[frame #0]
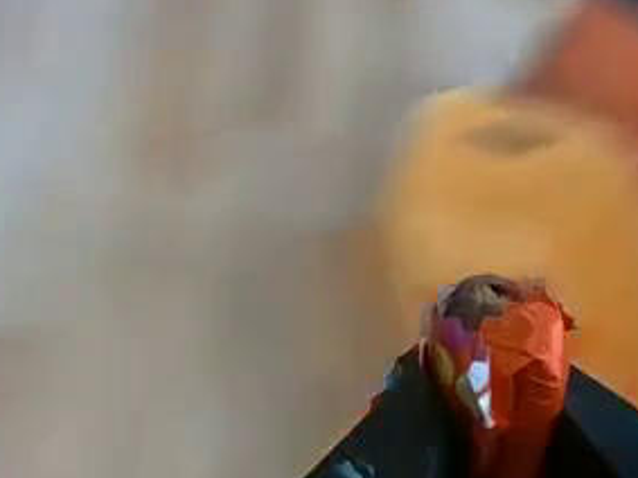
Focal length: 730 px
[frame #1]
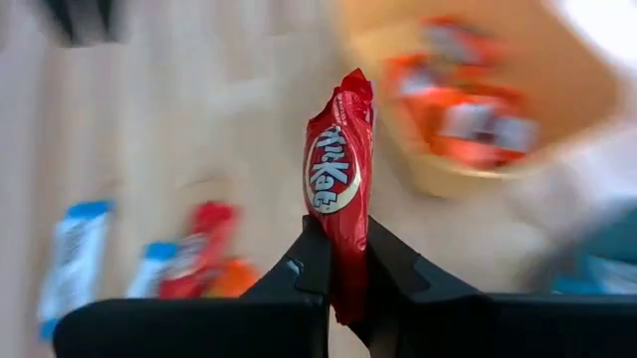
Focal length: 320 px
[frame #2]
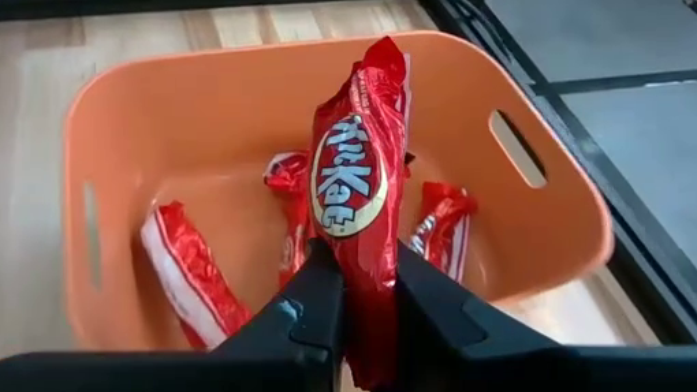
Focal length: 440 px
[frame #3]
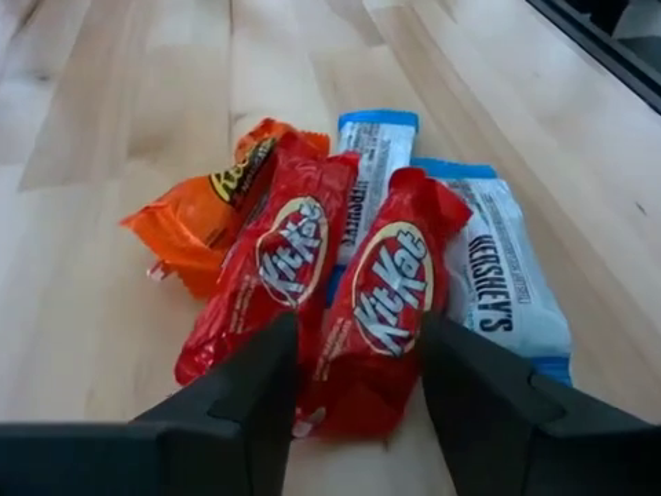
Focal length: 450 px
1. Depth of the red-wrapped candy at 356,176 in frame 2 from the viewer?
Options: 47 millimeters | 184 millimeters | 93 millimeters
93 millimeters
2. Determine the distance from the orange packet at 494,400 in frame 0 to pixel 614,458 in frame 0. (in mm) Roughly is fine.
17 millimeters
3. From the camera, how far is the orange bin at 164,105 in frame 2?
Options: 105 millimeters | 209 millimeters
209 millimeters
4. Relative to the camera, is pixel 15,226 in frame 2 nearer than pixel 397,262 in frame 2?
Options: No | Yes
No
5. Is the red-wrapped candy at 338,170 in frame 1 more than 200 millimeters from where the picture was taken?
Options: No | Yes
No
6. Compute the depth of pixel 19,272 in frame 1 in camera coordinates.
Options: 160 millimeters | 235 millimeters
235 millimeters
